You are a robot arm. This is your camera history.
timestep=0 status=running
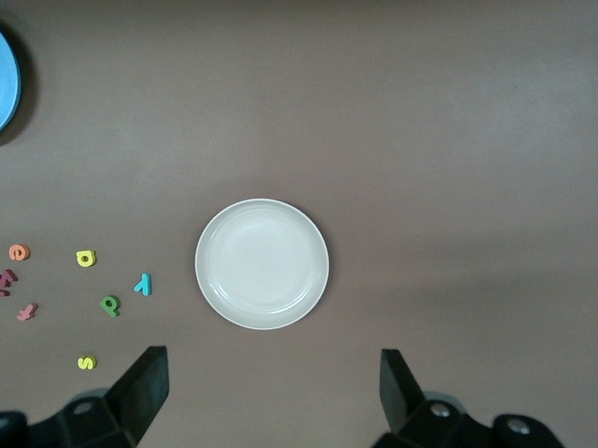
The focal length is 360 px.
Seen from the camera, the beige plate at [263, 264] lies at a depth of 0.55 m.
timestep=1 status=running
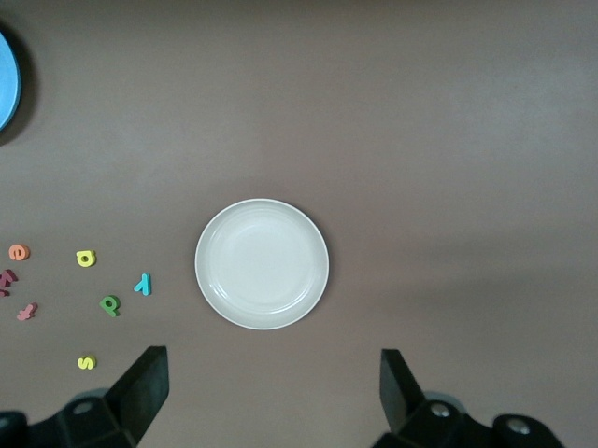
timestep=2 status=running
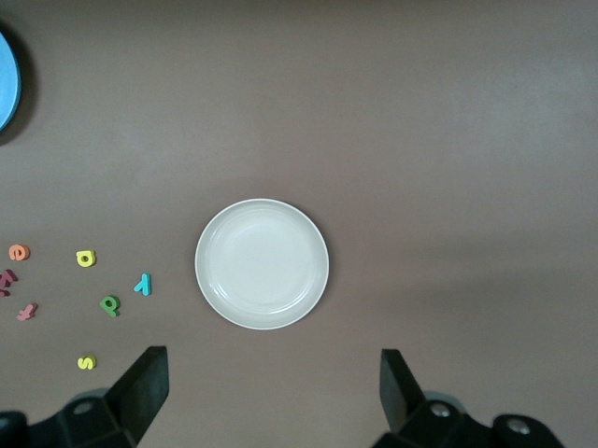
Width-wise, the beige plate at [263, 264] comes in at 0.20 m.
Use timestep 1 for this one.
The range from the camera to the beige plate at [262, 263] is 0.55 m.
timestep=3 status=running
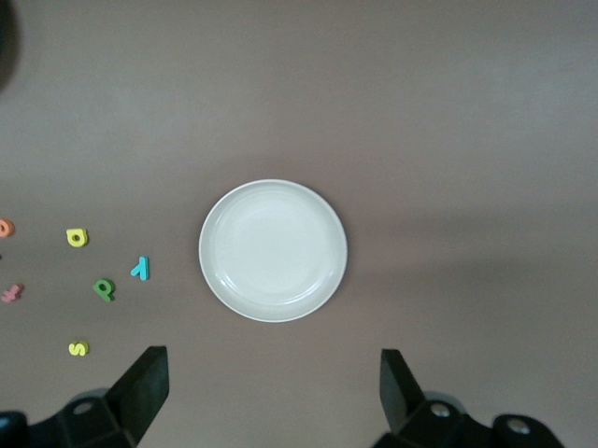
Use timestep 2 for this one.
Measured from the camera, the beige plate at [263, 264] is 0.55 m away.
